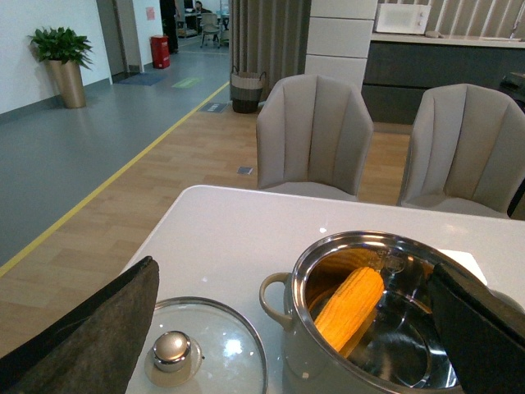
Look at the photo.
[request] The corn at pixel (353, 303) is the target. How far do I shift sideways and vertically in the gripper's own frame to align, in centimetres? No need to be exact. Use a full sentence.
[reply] The in-plane displacement from the gripper axis to the corn at pixel (353, 303) amounts to 11 centimetres to the right and 25 centimetres down.
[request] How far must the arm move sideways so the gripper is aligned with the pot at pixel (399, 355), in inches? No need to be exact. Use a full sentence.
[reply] With respect to the gripper tips, the lateral displacement of the pot at pixel (399, 355) is 6 inches to the right.
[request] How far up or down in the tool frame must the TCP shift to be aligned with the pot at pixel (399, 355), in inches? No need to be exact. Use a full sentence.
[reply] In the tool frame, the vertical correction needed to align with the pot at pixel (399, 355) is 12 inches down.
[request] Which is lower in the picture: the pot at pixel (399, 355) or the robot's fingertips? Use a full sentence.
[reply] The pot at pixel (399, 355) is lower in the picture.
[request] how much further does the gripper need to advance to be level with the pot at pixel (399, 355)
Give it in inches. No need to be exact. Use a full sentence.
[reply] Along the gripper's pointing direction, the pot at pixel (399, 355) lies ahead of the fingertips by 7 inches.
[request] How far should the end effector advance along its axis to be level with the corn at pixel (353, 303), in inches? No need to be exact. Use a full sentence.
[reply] In the pointing direction, the distance still to close between the jaws and the corn at pixel (353, 303) is 8 inches.
